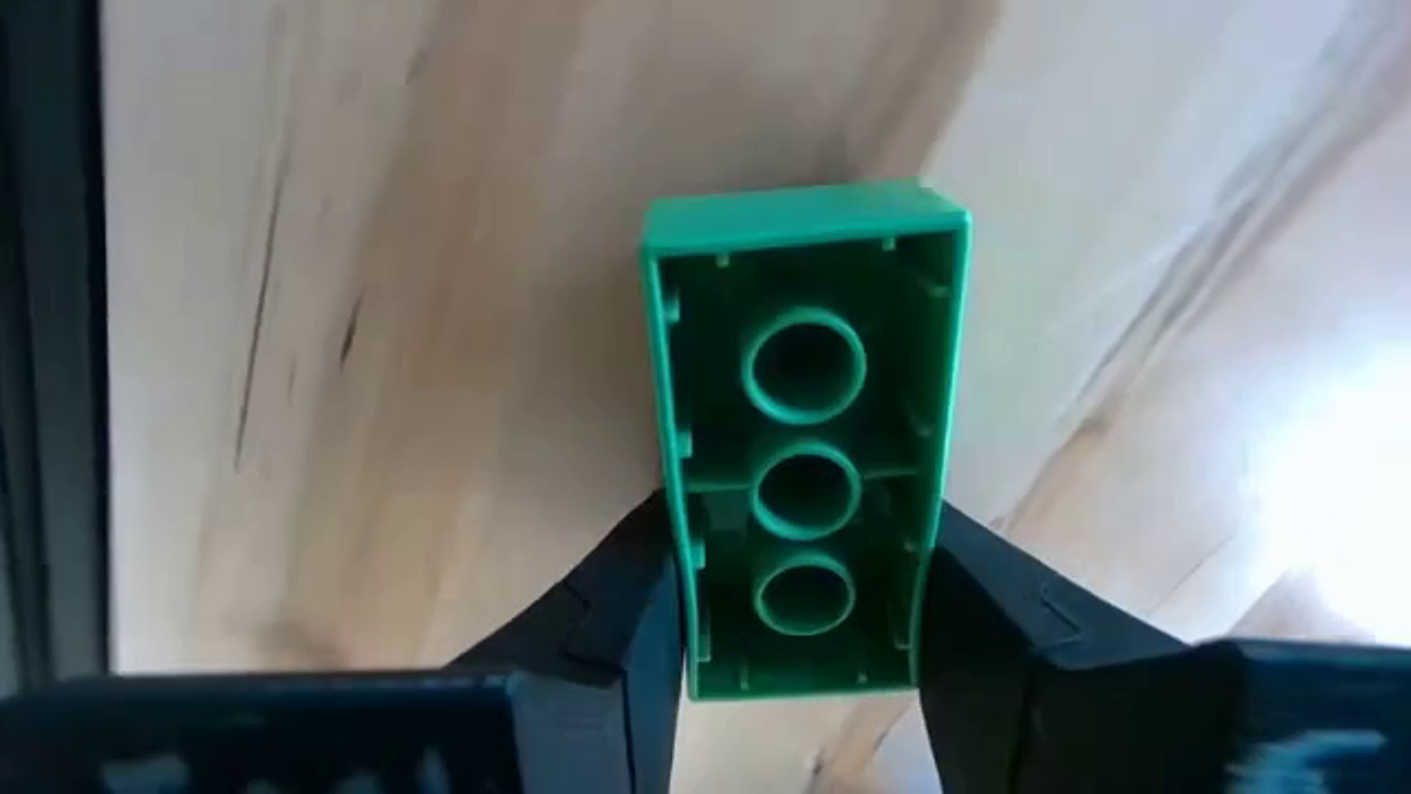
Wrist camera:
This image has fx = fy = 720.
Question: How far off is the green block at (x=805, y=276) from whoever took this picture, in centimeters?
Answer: Maybe 7.8 cm.

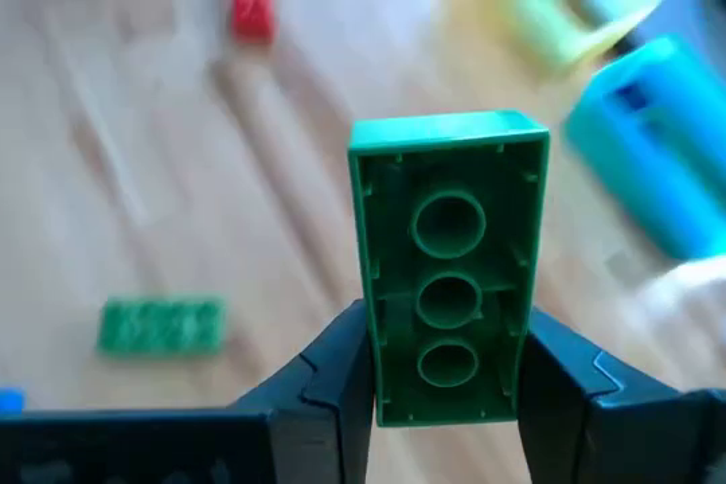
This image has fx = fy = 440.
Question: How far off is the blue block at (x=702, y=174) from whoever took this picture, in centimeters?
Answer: Maybe 44.1 cm.

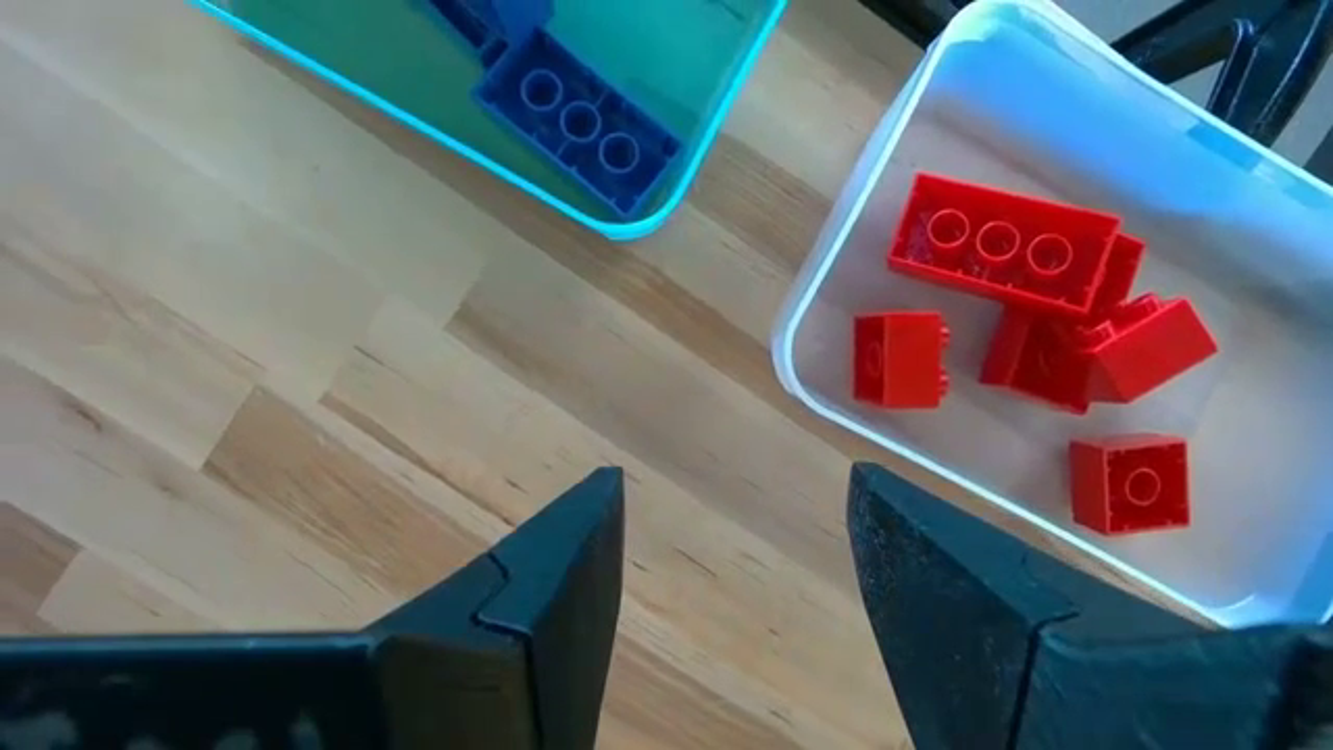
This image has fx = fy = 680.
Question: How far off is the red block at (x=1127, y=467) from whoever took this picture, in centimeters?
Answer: Maybe 24.5 cm.

